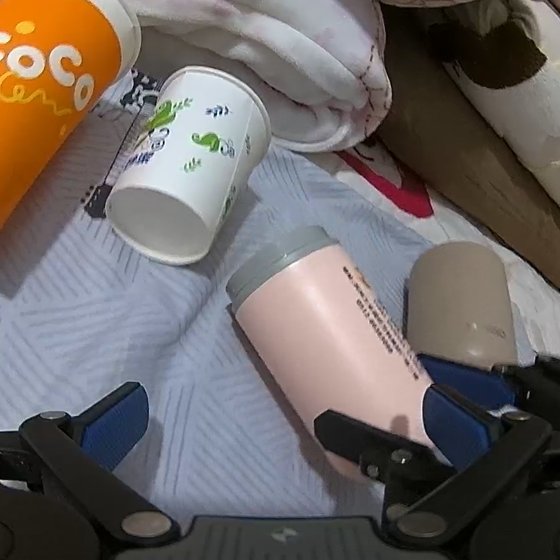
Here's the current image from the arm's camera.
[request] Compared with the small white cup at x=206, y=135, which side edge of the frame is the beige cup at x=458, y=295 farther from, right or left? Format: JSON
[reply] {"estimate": "left"}
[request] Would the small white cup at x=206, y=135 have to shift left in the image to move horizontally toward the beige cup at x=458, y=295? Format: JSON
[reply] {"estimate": "no"}
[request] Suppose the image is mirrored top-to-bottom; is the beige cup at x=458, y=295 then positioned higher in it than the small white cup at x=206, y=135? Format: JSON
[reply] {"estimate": "yes"}
